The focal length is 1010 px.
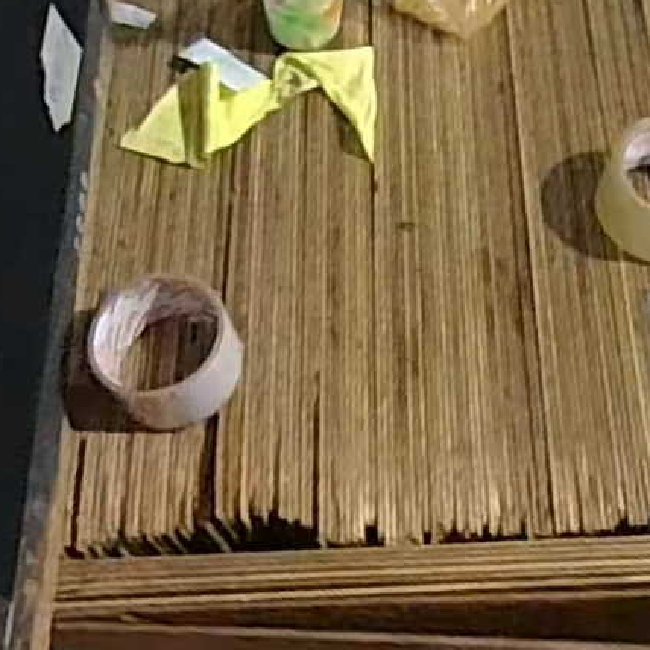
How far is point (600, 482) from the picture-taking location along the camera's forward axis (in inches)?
24.70

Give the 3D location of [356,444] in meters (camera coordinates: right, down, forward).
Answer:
(0.020, 0.075, 0.640)

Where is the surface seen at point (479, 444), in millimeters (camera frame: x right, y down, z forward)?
(98, 75, 640)

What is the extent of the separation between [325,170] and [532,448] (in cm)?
25.0

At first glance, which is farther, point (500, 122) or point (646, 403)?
point (500, 122)

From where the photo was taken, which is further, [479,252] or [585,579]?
[479,252]

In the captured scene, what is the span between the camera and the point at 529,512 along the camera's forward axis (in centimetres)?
62.2

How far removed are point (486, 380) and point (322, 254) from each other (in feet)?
0.47

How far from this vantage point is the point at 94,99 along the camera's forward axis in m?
0.74

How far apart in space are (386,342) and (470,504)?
11.9 cm

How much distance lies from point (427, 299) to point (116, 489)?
23.4 cm

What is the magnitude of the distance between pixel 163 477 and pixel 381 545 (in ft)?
0.46

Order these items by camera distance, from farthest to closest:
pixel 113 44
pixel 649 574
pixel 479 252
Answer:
pixel 113 44 → pixel 479 252 → pixel 649 574

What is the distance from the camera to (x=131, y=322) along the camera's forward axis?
0.65 m

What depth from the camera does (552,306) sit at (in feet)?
2.23

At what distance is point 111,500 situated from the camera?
63.1 centimetres

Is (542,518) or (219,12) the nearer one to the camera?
(542,518)

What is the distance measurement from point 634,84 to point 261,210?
309mm

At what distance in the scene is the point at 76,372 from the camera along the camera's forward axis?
2.135ft

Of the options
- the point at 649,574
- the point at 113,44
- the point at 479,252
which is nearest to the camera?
the point at 649,574

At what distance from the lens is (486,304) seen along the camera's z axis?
67.9 centimetres

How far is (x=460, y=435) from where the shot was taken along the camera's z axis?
643 millimetres

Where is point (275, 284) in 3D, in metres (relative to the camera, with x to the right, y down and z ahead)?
(-0.033, -0.028, 0.691)
